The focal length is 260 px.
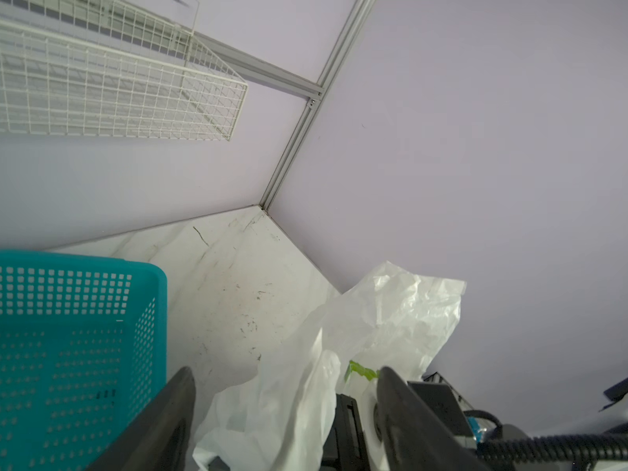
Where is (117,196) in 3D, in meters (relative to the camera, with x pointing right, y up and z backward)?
(-0.395, 0.073, -0.496)

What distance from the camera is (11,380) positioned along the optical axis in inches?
12.03

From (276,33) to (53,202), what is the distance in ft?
1.67

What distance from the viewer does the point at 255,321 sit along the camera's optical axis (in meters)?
0.58

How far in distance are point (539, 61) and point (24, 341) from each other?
97.8cm

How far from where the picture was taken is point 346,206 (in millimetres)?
814

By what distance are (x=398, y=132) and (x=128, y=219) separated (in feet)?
2.22

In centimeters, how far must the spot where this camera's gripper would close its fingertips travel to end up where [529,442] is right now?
20.7

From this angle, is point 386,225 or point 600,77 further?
point 386,225

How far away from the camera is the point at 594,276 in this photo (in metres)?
0.58

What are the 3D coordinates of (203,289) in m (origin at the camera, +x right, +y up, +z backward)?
(-0.243, -0.111, -0.558)

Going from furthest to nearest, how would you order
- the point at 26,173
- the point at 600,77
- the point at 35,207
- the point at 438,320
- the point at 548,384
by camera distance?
1. the point at 548,384
2. the point at 600,77
3. the point at 35,207
4. the point at 26,173
5. the point at 438,320

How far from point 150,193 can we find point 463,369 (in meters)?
0.88

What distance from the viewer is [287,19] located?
53.2 cm

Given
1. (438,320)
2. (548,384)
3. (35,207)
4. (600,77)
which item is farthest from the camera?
(548,384)

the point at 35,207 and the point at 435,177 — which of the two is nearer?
the point at 35,207

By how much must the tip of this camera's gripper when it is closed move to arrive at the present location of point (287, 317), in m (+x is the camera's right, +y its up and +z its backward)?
(-0.057, -0.135, -0.542)

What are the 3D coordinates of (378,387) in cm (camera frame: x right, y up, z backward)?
(2.3, -5.1, -9.8)

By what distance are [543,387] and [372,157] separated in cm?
64.7

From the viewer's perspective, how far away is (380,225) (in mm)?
773

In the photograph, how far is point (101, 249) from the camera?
1.607 feet

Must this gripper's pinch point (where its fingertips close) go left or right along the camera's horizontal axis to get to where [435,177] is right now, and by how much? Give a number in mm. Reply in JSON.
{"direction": "right", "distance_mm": 304}

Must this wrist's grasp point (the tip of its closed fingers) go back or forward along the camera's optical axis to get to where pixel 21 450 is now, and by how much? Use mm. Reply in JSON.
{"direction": "forward", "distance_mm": 182}

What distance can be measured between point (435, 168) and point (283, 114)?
416mm

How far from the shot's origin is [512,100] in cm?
58.3

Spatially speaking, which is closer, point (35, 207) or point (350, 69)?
point (35, 207)

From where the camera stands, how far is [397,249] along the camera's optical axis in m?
0.76
